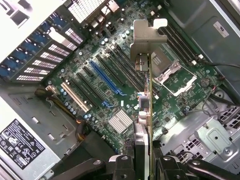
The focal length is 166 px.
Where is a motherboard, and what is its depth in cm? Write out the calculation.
Location: (125, 119)
Endpoints: (87, 29), (177, 121)
Span in pixels = √((177 - 87)² + (121 - 29)²) = 129 px
Physical span ≈ 29.9 cm
Distance from the camera = focal length · physical span / span in pixels = 166 · 29.9 / 129 = 38.5 cm
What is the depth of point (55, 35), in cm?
27.8
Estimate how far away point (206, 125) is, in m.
0.32
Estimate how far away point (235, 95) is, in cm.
39.9
